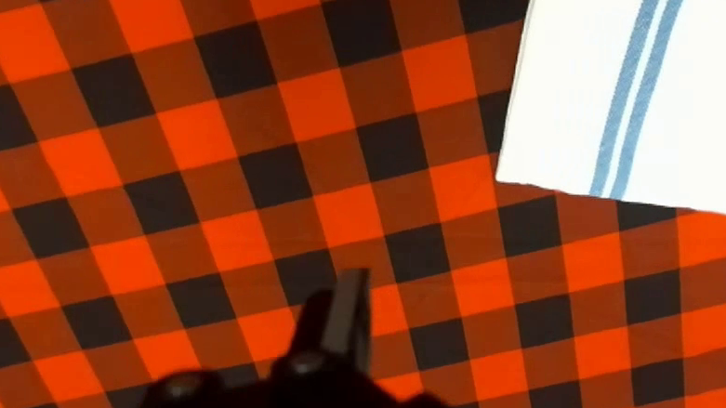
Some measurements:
Question: The surface at (249, 125) or the surface at (95, 331), which one's closer? Tell me briefly.
Answer: the surface at (249, 125)

Question: Find the depth of the surface at (509, 222). Measure in centimetres. Round it. Tell me briefly.
Answer: 47 cm, roughly.

Question: Work out how far the surface at (389, 25) is from the camera's viewpoint. Measure in centimetres. Round it. Answer in a sentence.
Answer: Its depth is about 42 cm.

Question: how far between the surface at (389, 25) and the surface at (77, 314)
Measure in centimetres. Round it. Tell me briefly.
Answer: Looks like 32 cm.

Question: Distance of the surface at (335, 342) from the lens (centimetres)? Round it. Answer in a sentence.
Answer: It's roughly 13 cm from the lens.

Question: Checking: how far is the surface at (77, 314) from my camera right now (centimetres)? Round it. Answer in a sentence.
Answer: The surface at (77, 314) sits about 53 cm away.

Question: Is the surface at (422, 278) out past 110 cm from the camera?
Answer: No.

Question: Compute the norm of the vector from the surface at (422, 278) to the surface at (249, 125). Measure in centimetres. Round it. Tell me briefly.
Answer: Close to 16 cm.

